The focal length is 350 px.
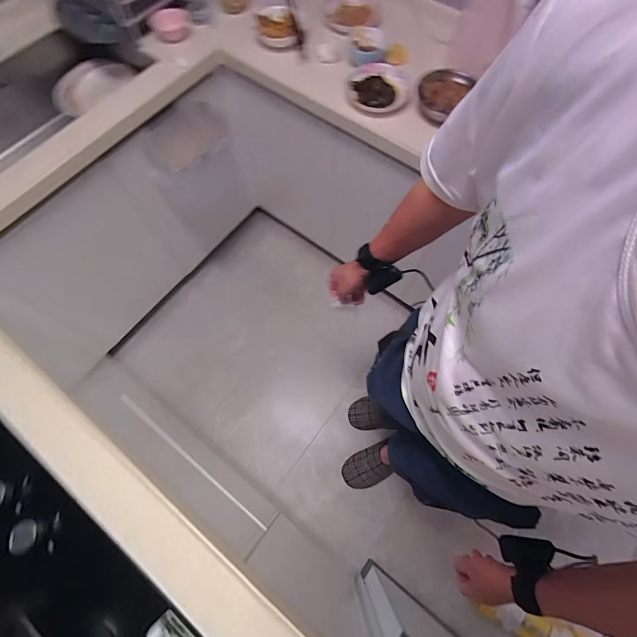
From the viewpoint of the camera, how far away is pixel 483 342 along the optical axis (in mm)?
314

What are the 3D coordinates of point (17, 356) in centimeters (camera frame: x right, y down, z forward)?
(-59.2, 7.6, 69.0)

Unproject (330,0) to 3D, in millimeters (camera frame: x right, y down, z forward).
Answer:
(36, -996, 1098)

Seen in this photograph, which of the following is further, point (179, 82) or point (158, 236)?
point (158, 236)

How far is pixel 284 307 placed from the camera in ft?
5.514

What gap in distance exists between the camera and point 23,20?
1.045 m

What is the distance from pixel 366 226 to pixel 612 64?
5.409ft

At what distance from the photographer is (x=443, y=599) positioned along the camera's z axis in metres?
1.177

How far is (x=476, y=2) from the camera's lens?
858mm

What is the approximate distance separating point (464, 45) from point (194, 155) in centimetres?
86.2

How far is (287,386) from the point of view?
1521 millimetres

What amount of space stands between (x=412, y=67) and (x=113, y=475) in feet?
3.986

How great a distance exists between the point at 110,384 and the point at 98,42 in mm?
1147

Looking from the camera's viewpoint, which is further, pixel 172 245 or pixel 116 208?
pixel 172 245

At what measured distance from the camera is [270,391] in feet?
4.955

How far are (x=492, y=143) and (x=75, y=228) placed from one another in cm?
124.9

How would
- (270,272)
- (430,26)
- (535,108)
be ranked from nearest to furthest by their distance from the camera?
(535,108) < (430,26) < (270,272)

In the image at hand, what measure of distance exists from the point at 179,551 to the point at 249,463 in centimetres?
82.3

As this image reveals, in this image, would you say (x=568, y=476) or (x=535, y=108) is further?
(x=568, y=476)

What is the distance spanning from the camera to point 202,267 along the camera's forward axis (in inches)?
65.27

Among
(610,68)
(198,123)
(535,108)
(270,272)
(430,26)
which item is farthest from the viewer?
(270,272)

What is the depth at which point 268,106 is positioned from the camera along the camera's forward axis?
115.3cm

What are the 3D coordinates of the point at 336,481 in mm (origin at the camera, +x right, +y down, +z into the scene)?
(70, 633, 1364)
